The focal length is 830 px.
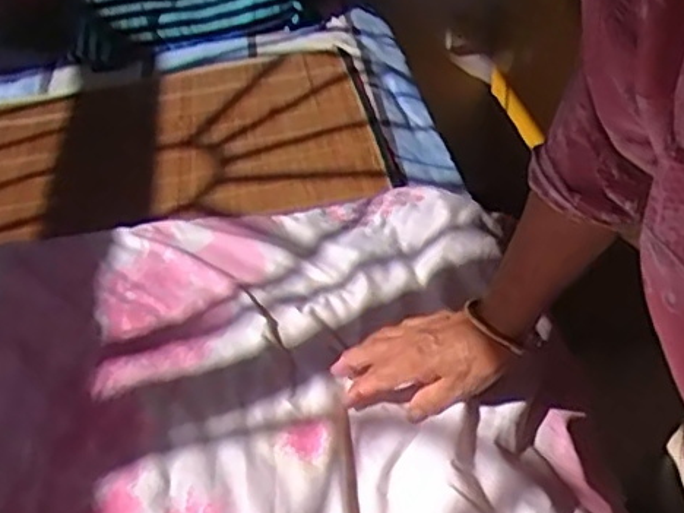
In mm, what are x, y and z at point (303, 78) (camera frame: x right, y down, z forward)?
(-57, -262, 1228)

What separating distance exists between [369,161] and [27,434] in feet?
1.693

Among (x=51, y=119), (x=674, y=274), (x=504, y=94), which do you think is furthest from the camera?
(x=504, y=94)

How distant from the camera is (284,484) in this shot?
627mm

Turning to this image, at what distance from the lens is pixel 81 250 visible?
893 mm

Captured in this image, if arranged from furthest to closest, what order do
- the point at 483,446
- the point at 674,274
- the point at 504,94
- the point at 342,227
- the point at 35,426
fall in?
the point at 504,94 > the point at 342,227 > the point at 35,426 > the point at 483,446 > the point at 674,274

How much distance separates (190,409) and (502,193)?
1177 mm

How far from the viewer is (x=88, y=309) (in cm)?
80.9

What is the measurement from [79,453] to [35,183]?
0.522 m

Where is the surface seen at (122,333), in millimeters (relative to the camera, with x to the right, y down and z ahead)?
(-205, 72, 776)

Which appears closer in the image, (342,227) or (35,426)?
(35,426)

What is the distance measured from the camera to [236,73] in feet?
4.114

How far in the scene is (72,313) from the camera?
2.641ft

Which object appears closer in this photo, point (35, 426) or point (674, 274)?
point (674, 274)

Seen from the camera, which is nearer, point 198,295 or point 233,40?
point 198,295

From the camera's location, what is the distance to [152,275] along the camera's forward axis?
839 mm

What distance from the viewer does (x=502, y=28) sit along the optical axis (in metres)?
1.624

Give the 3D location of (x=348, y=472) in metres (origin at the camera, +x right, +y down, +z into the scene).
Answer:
(0.005, 0.162, 0.622)

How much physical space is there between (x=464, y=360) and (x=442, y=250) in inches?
8.03

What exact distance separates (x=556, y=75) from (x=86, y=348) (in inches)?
39.77

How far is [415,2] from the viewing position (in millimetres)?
1520

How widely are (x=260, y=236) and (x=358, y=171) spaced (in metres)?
0.183

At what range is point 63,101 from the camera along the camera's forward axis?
1224 millimetres
